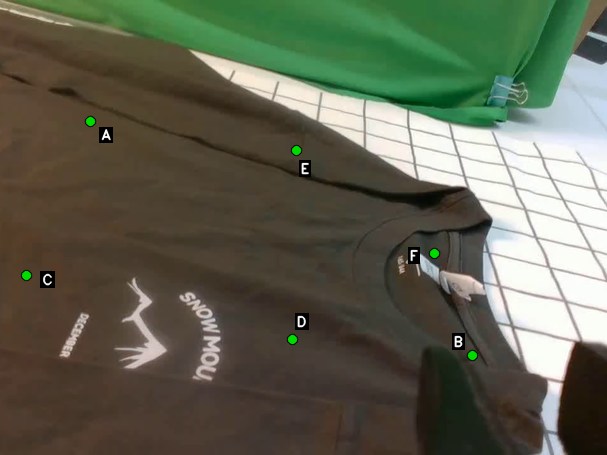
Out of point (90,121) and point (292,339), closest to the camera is point (292,339).
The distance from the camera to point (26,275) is 0.31 metres.
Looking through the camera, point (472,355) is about 0.33 metres away.
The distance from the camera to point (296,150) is 0.50 metres.
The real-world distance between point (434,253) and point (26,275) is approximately 0.27 metres.
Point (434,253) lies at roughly 0.42 metres from the camera.
